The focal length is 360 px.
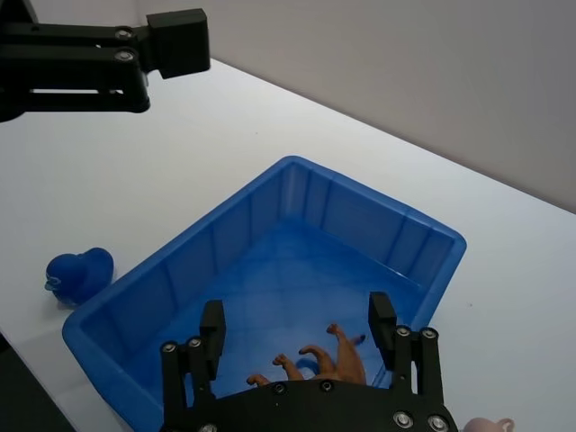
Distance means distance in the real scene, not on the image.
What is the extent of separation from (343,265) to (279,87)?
0.40 meters

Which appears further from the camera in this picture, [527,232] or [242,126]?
[242,126]

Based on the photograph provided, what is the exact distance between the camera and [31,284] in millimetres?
323

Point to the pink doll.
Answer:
(486, 425)

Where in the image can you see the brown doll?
(328, 363)

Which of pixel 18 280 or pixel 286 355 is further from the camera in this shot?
pixel 18 280

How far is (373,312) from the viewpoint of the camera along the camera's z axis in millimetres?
168

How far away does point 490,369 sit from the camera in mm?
292

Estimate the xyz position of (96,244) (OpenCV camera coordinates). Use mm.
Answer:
(-194, 29, 360)

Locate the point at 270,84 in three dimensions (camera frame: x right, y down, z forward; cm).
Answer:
(-2.9, -23.7, 63.5)

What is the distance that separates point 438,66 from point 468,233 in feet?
0.73

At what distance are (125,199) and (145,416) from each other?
28.0cm

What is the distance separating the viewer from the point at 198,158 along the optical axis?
0.47 metres

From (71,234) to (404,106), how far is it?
1.501 ft

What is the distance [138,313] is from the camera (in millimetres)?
262

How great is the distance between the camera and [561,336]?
0.32 meters

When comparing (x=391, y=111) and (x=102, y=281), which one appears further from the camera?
(x=391, y=111)

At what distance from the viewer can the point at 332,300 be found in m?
0.32

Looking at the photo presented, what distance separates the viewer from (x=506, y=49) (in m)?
0.40
